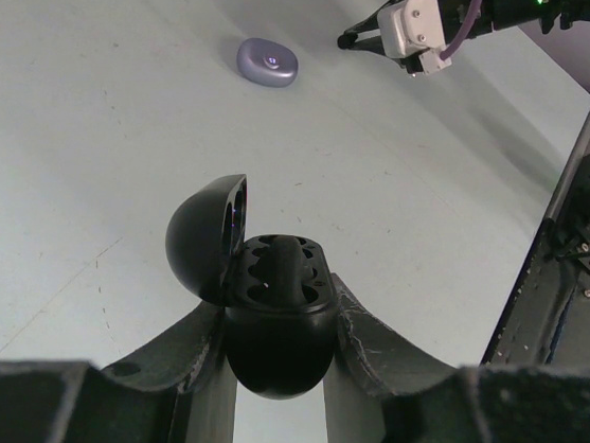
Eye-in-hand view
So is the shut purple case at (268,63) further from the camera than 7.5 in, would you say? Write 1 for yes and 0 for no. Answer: 1
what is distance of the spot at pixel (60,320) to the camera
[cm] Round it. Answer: Roughly 31 cm from the viewpoint.
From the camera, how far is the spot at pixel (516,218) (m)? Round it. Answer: I'd estimate 0.54 m.
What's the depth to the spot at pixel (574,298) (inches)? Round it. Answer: 20 in.
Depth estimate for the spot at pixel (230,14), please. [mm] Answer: Roughly 497 mm from the viewpoint.
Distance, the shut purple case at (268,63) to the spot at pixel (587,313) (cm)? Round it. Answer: My estimate is 45 cm.
